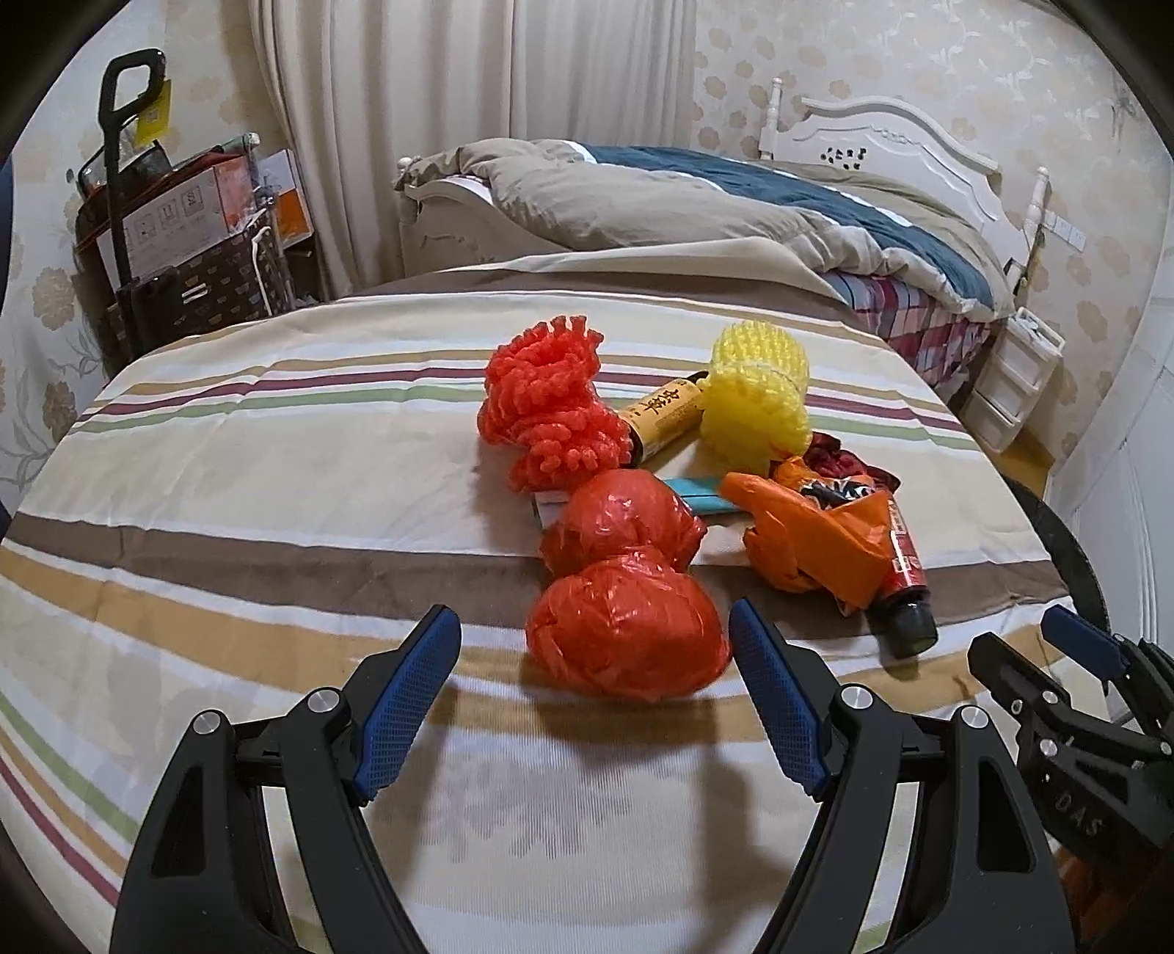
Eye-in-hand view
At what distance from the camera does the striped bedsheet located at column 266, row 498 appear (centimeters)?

Roughly 16.9 cm from the viewpoint.

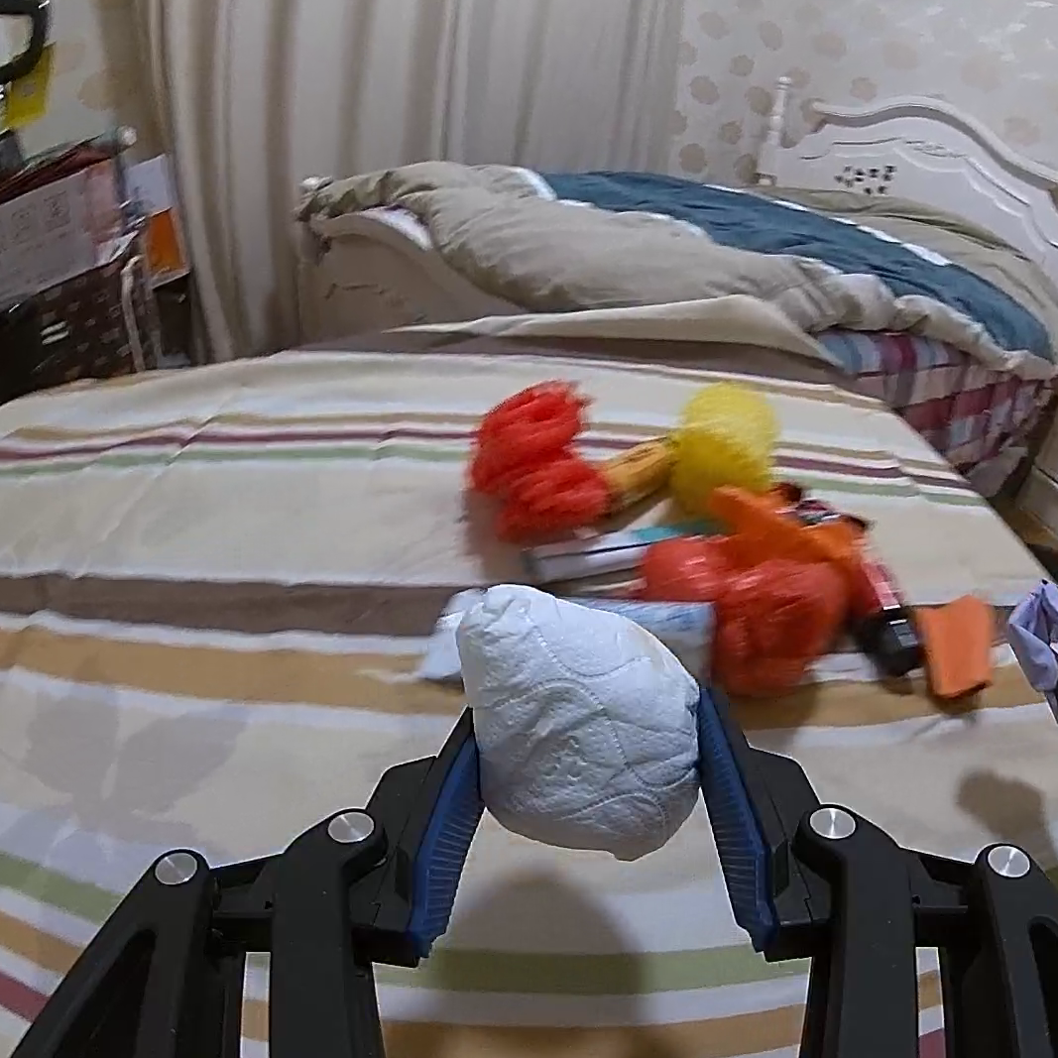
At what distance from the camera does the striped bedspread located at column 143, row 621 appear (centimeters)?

Roughly 19.4 cm from the viewpoint.

